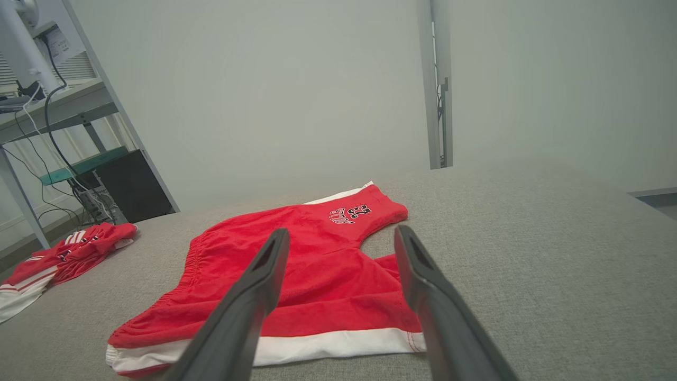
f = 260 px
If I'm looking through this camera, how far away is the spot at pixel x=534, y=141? 0.731 m
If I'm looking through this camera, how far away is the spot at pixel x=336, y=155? 0.827 m
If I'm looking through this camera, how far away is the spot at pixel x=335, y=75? 0.717 m
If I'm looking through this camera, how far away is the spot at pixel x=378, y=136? 0.782 m
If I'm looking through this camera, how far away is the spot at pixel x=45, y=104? 0.880 m
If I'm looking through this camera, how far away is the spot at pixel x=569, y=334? 0.191 m
